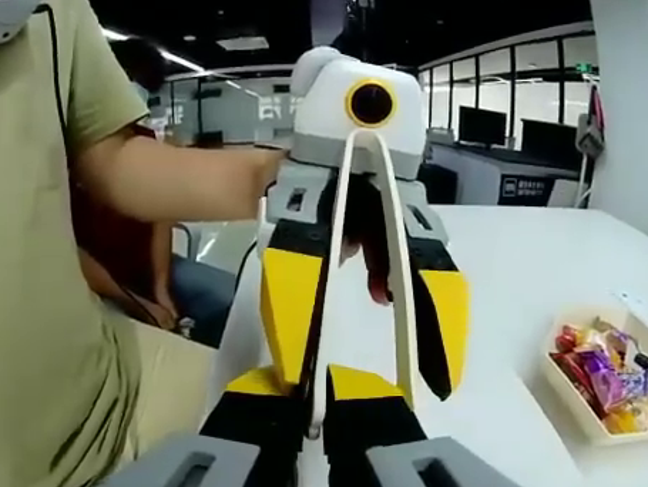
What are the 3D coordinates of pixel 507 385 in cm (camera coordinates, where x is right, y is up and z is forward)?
(16.4, -12.7, 21.0)

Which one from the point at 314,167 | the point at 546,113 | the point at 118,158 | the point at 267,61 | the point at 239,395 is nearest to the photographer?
the point at 239,395

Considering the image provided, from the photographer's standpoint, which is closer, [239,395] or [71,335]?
[239,395]

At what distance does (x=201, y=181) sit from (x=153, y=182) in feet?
0.182

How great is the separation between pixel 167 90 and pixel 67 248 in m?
5.593

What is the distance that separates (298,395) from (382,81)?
0.154 m

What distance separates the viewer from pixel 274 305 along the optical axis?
0.331 feet

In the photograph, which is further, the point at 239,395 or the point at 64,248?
the point at 64,248

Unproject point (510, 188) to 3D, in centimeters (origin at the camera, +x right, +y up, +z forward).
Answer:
(139.7, 38.9, 191.2)

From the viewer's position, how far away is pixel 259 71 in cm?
439.5

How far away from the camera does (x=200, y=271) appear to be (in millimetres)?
783

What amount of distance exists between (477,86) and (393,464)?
4.983 meters

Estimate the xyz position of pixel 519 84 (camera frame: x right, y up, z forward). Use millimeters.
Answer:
(2629, 2052, 2965)

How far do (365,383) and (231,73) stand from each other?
5447 millimetres

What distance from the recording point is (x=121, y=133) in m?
0.262

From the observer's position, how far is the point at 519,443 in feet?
0.502

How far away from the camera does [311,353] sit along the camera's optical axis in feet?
0.313

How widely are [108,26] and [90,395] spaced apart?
15.043 feet

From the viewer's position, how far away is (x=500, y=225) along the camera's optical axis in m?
0.586

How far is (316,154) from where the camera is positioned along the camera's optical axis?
0.543ft

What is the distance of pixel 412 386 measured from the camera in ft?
0.296

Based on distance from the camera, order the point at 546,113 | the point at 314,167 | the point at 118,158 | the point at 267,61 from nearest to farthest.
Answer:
1. the point at 314,167
2. the point at 118,158
3. the point at 546,113
4. the point at 267,61

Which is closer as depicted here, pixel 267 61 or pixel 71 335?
pixel 71 335
